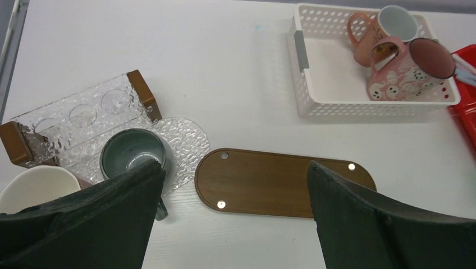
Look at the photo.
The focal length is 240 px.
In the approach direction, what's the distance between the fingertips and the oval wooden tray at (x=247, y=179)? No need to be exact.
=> 112 mm.
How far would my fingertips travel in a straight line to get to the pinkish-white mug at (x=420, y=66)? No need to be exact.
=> 409 mm.
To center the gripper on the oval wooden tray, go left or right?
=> Right.
